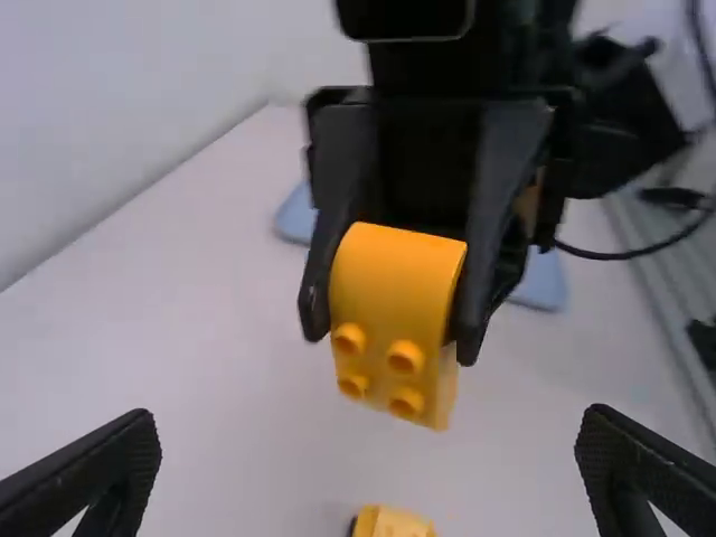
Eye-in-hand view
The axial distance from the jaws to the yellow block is 0.02 m.
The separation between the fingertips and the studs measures 0.02 m.
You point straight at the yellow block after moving 0.00 m right and 0.02 m up.
